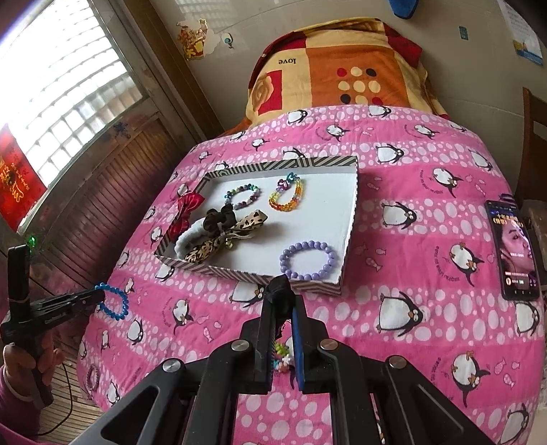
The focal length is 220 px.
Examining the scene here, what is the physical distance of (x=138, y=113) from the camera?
606 mm

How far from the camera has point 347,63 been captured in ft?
1.520

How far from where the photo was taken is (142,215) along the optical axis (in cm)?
68.3

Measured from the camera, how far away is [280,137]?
0.497 meters

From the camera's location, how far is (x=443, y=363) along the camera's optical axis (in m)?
0.138

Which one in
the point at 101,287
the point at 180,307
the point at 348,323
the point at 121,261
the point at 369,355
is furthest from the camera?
the point at 121,261

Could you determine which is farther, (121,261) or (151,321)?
(121,261)

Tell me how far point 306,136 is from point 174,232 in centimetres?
33.2

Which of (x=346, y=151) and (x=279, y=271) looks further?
(x=346, y=151)

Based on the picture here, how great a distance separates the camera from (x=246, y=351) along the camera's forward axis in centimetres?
6.7

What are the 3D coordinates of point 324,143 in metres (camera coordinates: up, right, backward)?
(0.164, 0.103, -0.426)

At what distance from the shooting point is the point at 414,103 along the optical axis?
0.398 metres

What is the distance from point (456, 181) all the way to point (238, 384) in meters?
0.381

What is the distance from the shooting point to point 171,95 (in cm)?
72.1

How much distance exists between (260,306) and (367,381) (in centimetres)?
22.2

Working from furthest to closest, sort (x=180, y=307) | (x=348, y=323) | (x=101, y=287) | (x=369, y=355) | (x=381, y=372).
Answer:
(x=180, y=307)
(x=101, y=287)
(x=348, y=323)
(x=369, y=355)
(x=381, y=372)

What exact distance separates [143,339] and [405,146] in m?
0.572

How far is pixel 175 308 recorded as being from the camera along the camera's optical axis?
30.8 cm

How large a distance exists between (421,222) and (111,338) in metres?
0.583

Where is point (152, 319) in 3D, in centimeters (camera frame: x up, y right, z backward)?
(-15.9, -20.6, -30.8)

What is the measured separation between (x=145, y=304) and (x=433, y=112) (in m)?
0.749

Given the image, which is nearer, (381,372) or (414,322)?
(381,372)

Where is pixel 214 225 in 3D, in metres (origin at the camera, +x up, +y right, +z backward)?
(-0.004, -0.094, -0.346)
